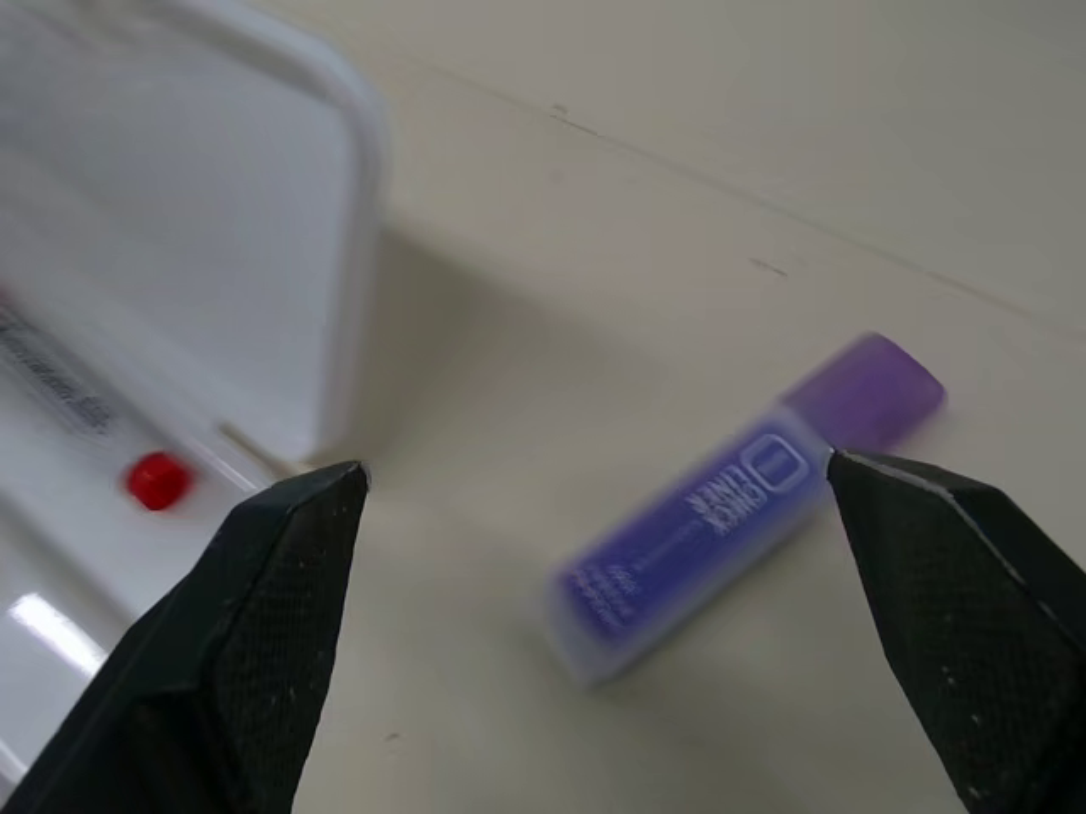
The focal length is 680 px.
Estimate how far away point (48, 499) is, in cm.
17.3
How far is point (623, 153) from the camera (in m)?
0.230
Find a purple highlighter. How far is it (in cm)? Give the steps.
Pixel: (733, 511)
Opposite edges: (704, 463), (772, 550)
Apparent span = √((772 − 704)² + (550 − 463)²) = 110 px
Real span ≈ 2.5 cm
Distance = focal length × real span / apparent span = 680 × 2.5 / 110 = 15.5 cm
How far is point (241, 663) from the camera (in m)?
0.061
